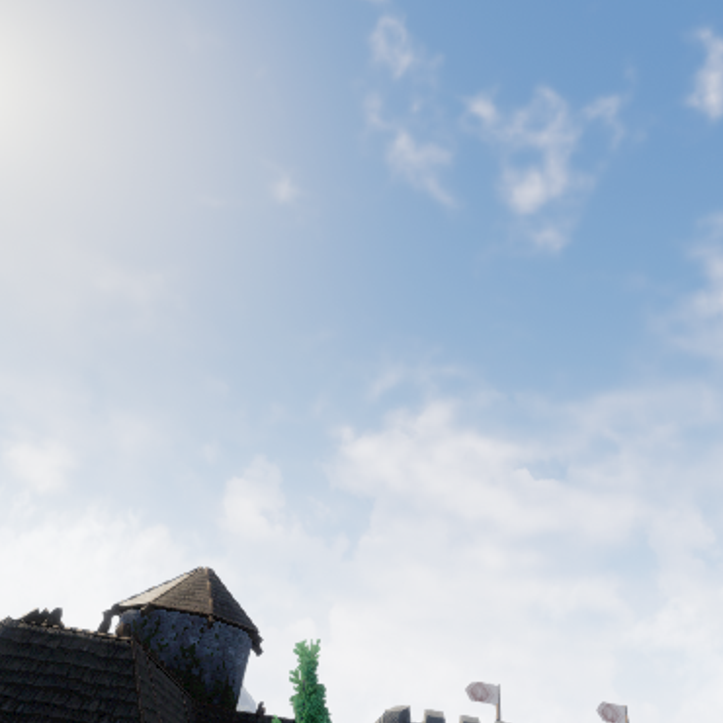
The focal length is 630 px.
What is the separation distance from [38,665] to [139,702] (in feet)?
8.10

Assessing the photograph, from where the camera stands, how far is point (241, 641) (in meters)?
26.9

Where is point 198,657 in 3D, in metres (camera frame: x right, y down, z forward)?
(-6.00, 10.96, 25.36)

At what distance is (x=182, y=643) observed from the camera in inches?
999

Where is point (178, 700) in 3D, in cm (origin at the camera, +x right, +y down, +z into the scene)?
(-541, 1011, 2057)

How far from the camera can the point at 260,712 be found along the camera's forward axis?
25.9m

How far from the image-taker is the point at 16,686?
14182 mm

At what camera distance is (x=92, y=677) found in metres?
14.6

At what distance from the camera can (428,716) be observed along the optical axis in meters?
46.5

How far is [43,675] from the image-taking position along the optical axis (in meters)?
14.5

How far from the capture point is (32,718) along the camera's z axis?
13.6 meters

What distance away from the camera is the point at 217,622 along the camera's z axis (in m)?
26.2

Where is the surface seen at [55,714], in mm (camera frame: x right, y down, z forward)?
(-6030, 6934, 13739)
